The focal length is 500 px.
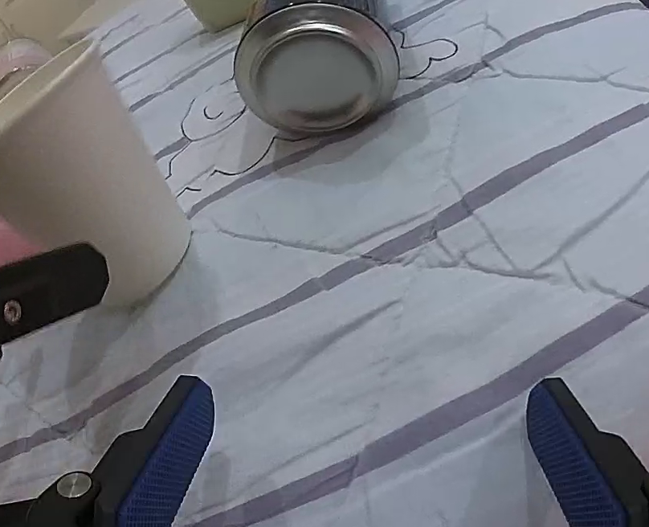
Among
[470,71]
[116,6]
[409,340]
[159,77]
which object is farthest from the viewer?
[116,6]

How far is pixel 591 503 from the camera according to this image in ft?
0.24

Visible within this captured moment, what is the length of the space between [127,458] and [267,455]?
57 mm

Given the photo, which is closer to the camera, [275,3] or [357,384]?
[357,384]

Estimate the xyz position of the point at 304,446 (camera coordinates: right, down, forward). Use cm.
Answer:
(-0.6, 5.1, 13.2)

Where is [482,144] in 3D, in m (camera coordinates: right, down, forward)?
(0.057, -0.043, 0.170)

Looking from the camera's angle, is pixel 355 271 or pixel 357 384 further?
pixel 355 271

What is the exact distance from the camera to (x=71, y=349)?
19.0 cm

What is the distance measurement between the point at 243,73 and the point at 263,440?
5.19 inches

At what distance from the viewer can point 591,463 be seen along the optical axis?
0.08 meters

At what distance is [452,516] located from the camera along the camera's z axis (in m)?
0.11

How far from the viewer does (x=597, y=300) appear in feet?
0.41

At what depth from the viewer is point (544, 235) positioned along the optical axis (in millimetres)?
141

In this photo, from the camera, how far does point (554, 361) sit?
0.12 meters

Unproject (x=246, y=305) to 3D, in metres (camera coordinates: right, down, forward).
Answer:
(-0.026, 0.014, 0.167)

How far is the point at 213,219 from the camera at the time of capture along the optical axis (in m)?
0.20

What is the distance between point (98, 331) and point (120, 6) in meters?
1.50

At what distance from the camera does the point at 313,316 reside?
0.15 meters

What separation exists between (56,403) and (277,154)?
141 mm

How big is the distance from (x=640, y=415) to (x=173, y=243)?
16.7 centimetres

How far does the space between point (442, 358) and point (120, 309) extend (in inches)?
5.14

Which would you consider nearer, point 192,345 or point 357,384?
point 357,384

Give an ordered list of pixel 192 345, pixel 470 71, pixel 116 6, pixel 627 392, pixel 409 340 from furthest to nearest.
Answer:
pixel 116 6
pixel 470 71
pixel 192 345
pixel 409 340
pixel 627 392
